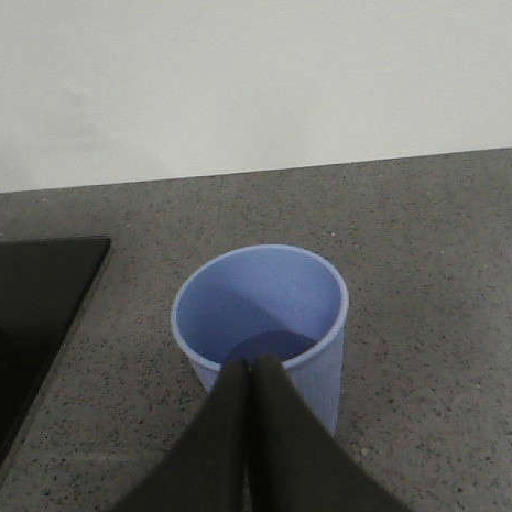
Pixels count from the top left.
The light blue ribbed cup lies ahead of the gripper tips, along the gripper axis, by 6.6 inches.
